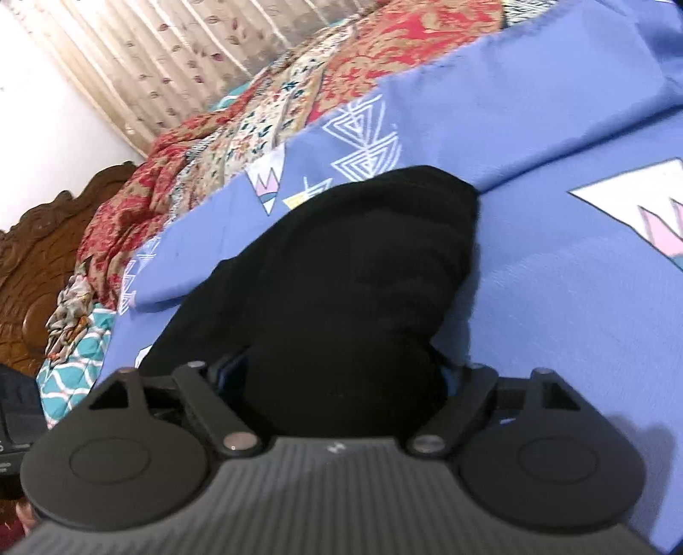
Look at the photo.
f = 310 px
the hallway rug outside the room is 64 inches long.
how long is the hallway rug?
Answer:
64 inches
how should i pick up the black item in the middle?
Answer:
pinch a fold and lift gently
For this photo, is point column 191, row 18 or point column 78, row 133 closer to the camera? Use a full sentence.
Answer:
Looking at point column 191, row 18 and point column 78, row 133, what sits nearer the lens is point column 191, row 18.
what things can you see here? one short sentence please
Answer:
there's a black cloth item, a blue sheet with white patterns, some patterned fabrics, a curtain and a carved wooden headboard.
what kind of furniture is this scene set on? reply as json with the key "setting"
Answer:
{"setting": "bed"}
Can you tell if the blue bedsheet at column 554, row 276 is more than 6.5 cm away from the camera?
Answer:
Yes
